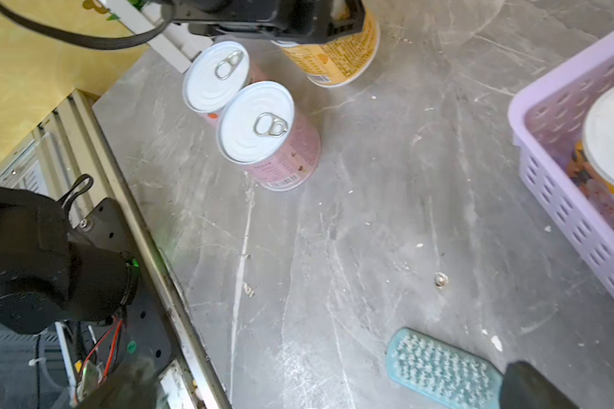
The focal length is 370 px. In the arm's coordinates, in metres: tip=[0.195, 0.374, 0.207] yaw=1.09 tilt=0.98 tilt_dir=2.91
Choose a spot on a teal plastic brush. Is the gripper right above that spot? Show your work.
Teal plastic brush: at (439, 373)
Spot straight below the gripper: (417, 375)
Offset right in the picture ≈ 0.015 m
Offset up in the picture ≈ 0.001 m
Picture right, in the arm's axes = (cos(yaw), sin(yaw)) = (cos(1.09), sin(1.09)) = (0.462, 0.887)
Picture up, in the arm's axes = (-sin(yaw), cos(yaw)) = (-0.887, 0.462)
Move = offset right × picture right + offset up × picture up = 0.015 × (0.462, 0.887) + 0.001 × (-0.887, 0.462) = (0.006, 0.014) m
Goal = tip + move = (0.195, 0.374) + (0.006, 0.014) = (0.201, 0.388) m
Distance to move = √(0.006² + 0.014²) = 0.015 m
Lined up (within 0.02 m)? 0.015 < 0.02, so yes
